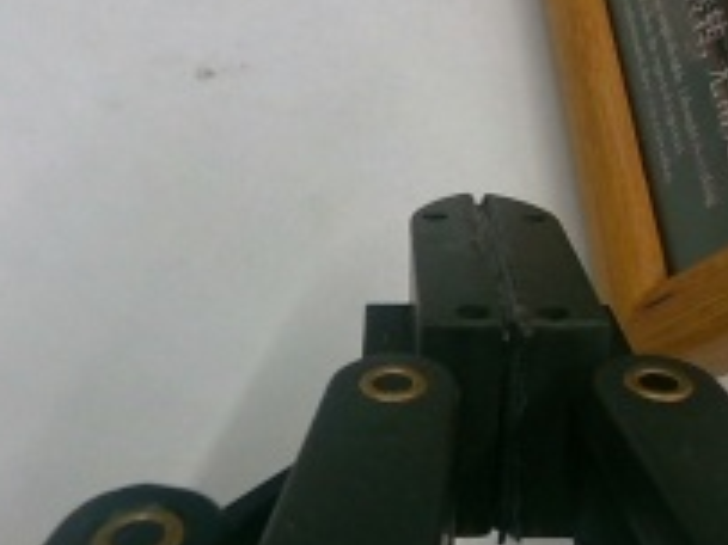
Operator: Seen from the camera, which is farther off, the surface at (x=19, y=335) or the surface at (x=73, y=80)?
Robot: The surface at (x=73, y=80) is farther.
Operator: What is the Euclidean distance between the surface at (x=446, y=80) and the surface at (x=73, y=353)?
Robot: Around 0.096 m, point to point.
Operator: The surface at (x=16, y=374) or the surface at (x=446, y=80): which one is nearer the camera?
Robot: Should be the surface at (x=16, y=374).
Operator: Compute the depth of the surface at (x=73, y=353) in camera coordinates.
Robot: About 0.139 m from the camera.
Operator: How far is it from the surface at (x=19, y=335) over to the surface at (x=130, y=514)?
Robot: About 0.086 m.
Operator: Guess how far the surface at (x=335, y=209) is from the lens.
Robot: I'd estimate 0.157 m.
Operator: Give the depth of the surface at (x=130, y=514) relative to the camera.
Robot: About 0.064 m.
